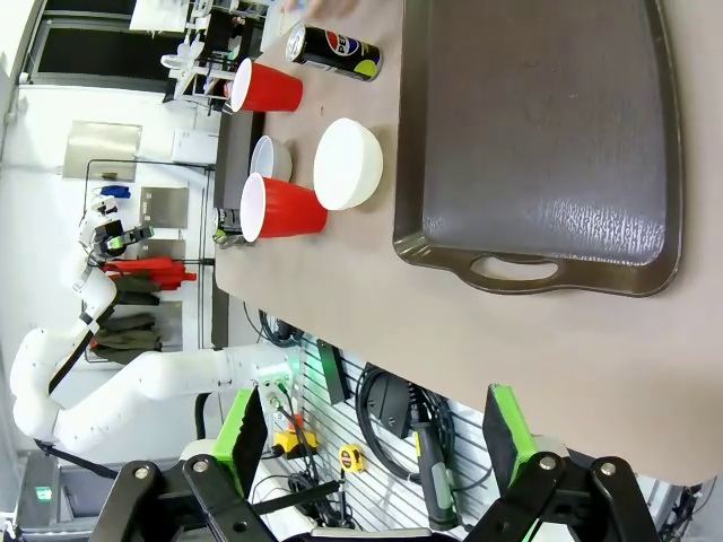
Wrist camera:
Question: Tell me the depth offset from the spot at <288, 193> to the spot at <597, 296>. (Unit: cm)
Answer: -28.2 centimeters.

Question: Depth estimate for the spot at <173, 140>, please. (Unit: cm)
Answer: 357.5 centimeters.

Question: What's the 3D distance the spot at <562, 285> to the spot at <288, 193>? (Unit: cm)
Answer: 39.7 centimeters.

